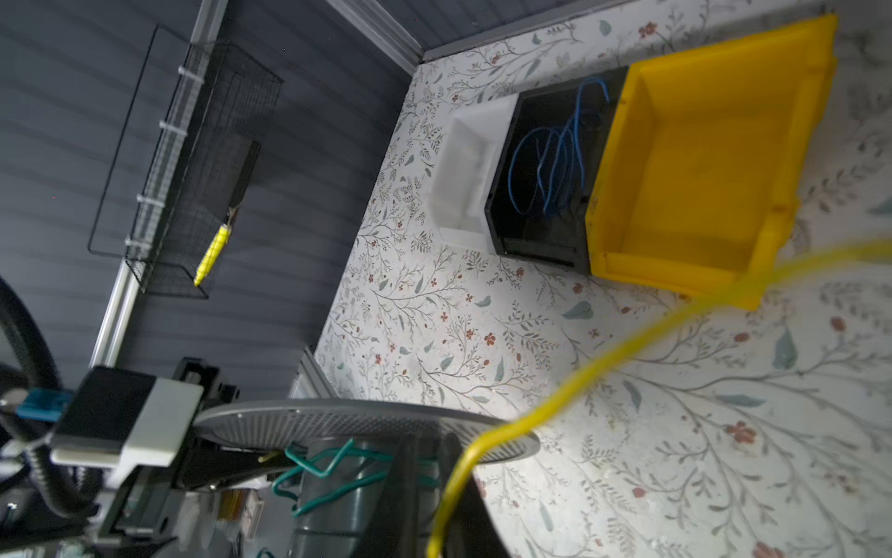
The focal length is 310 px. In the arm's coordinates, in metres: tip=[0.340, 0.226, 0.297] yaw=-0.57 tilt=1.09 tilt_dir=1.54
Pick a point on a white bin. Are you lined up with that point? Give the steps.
White bin: pixel (463, 178)
Where the gripper would land, going straight down: (647, 423)
Offset right in the image ~ -0.166 m
Offset up in the image ~ 0.329 m
Image right, in the arm's axes = (cos(yaw), sin(yaw)) = (cos(-0.57), sin(-0.57)) = (0.842, -0.540)
Image up, in the arm's axes = (-sin(yaw), cos(yaw)) = (0.540, 0.842)
Move = offset right * image right + offset up * image up = -0.166 * (0.842, -0.540) + 0.329 * (0.540, 0.842) = (0.038, 0.367) m
Goal = tip + move = (0.340, 0.226) + (0.038, 0.367) = (0.378, 0.593) m
Length of the move = sqrt(0.038**2 + 0.367**2) = 0.369 m
Lined up (within 0.02 m)? 0.369 >= 0.02, so no
